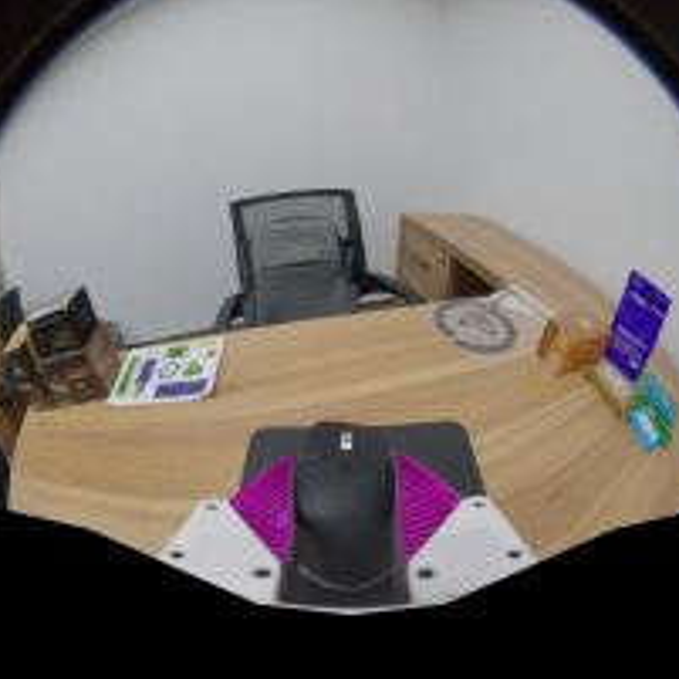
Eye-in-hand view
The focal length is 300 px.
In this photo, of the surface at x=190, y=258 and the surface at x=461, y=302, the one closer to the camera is the surface at x=461, y=302.
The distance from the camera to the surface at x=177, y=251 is one hundred thirty-six centimetres.
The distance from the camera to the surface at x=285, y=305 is eighty-one centimetres.
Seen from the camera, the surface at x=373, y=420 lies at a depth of thirty-four centimetres.
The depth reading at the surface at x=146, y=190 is one hundred twelve centimetres.
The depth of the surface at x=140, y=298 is one hundred forty-three centimetres.
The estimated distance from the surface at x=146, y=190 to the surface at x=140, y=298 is sixty-three centimetres.
